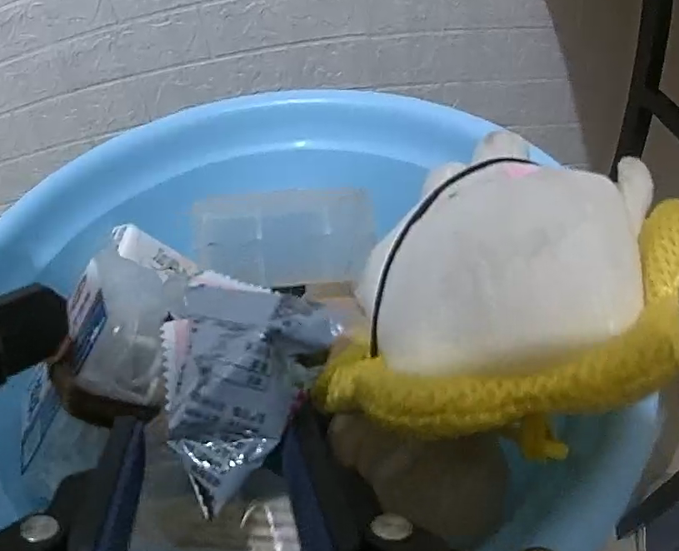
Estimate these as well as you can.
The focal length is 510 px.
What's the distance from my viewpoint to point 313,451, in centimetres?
That's 9.8 centimetres.
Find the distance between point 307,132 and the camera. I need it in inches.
Approximately 9.9 inches.
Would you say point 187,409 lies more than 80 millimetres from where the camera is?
yep
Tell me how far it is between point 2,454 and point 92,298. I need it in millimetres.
Roughly 67 millimetres in a straight line.
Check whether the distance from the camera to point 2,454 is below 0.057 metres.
nope
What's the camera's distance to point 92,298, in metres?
It's about 0.142 metres away.
